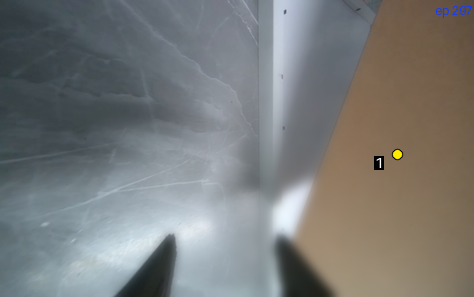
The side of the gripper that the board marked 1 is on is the right.
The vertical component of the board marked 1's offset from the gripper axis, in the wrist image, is 1.0 inches up.
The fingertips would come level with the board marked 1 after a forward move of 2.1 inches.
